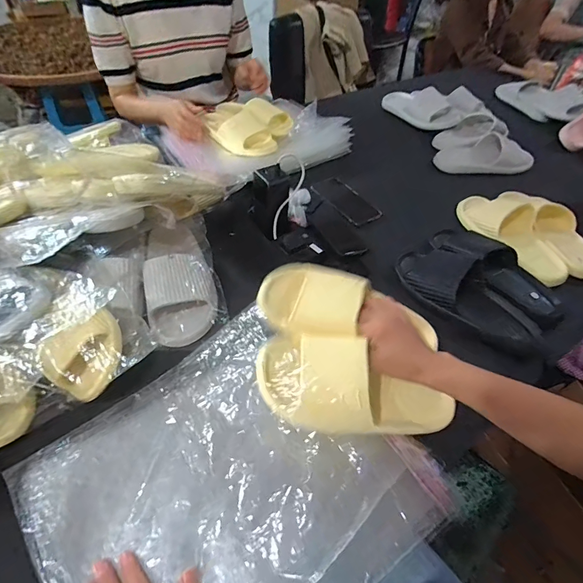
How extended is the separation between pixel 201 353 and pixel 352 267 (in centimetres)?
31.9

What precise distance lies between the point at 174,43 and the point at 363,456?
4.005ft

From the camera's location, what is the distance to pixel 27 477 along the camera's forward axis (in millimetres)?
397

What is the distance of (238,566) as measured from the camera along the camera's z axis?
1.214ft

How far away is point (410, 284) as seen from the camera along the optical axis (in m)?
0.640

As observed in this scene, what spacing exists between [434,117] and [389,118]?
0.451 feet

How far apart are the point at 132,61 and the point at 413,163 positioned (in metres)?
0.866

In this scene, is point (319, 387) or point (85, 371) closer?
point (319, 387)

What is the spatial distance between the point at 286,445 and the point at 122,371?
0.223 meters

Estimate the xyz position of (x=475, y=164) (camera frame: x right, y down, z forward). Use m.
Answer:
(0.492, -0.340, 0.976)

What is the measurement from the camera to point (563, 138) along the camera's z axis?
1.075m

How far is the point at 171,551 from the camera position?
377 mm

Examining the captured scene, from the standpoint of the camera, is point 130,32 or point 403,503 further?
point 130,32

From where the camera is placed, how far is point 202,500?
15.91 inches

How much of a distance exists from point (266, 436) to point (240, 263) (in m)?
0.325

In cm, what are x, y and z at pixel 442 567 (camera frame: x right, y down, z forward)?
(23.0, 42.0, 55.5)

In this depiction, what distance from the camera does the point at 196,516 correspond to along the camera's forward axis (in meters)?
0.395

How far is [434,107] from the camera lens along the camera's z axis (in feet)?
3.733

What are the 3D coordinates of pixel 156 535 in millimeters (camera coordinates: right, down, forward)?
(-143, 258, 387)

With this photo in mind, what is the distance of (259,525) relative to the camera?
0.389 meters

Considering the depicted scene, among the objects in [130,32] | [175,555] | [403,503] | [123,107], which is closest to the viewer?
[175,555]

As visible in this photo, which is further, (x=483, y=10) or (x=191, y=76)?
(x=483, y=10)

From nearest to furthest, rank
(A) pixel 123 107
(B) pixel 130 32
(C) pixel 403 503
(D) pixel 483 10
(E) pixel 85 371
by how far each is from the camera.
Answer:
(C) pixel 403 503 < (E) pixel 85 371 < (B) pixel 130 32 < (A) pixel 123 107 < (D) pixel 483 10
